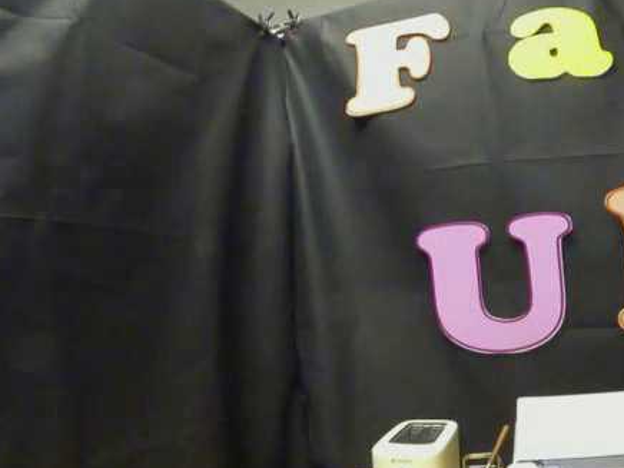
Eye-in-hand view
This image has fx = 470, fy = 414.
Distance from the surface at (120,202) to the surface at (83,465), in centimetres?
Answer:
roughly 45.0 cm
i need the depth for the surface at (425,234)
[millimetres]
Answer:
912 mm, roughly.
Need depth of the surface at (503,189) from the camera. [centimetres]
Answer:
The depth is 86.2 cm.
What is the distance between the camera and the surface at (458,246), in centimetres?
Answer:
87.9 cm or so.
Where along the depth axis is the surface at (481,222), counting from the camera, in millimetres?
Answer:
The camera is 871 mm from the surface at (481,222).
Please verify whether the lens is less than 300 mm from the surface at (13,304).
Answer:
No
